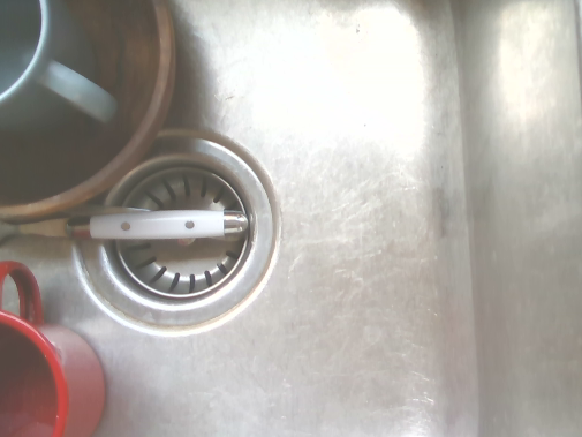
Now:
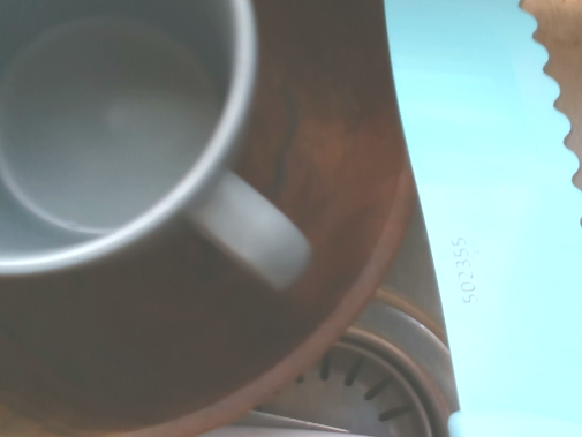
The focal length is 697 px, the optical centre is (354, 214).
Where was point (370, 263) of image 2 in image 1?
[152, 102]
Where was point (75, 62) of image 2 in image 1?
out of view
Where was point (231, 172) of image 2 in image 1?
[54, 62]
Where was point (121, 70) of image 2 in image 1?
[23, 36]
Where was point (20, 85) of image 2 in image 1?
out of view
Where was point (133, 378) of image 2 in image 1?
[58, 191]
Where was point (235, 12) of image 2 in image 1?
out of view
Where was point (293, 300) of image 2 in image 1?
[131, 136]
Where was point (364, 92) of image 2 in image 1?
[148, 19]
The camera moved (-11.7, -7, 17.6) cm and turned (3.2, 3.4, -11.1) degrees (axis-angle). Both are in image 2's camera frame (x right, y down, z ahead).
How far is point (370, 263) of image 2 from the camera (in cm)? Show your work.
Match in image 1: (152, 102)
Lens distortion: small
Without the rotation = (152, 102) rotated by (-3.2, -3.4, 11.1) degrees = (131, 99)
Disparity in x = 131 - 370 = -239 px
Pixels from centre = 131 - 354 = -223 px
Depth = (focal length * move right - pixels from centre * move ahead) / disparity = (697 * (-11.7) - (-223) * 17.6) / (-239) = (-8154.9 - (-3924.8)) / (-239) = -4230.1 / (-239) = 17.7 cm
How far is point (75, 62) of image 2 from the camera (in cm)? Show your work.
Match in image 1: out of view, so can't triangulate
Depth: about 21.3 cm
